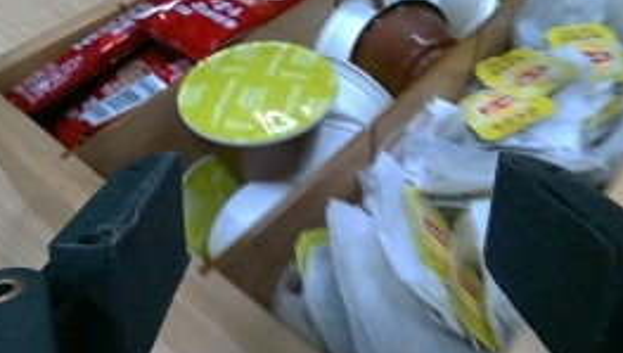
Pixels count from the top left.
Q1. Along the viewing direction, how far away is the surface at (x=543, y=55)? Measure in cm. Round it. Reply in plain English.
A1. The surface at (x=543, y=55) lies at roughly 21 cm from the camera.

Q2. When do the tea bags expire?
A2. The photo can't tell that.

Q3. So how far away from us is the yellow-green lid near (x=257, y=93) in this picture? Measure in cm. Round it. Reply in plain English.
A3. From where the picture was taken, the yellow-green lid near (x=257, y=93) is about 17 cm away.

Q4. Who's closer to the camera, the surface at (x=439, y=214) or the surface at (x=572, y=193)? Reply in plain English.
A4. Of the surface at (x=439, y=214) and the surface at (x=572, y=193), the lower depth value goes to the surface at (x=572, y=193).

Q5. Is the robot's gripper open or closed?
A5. Open, with its jaws apart.

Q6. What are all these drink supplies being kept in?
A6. They are in a wooden box divided into compartments.

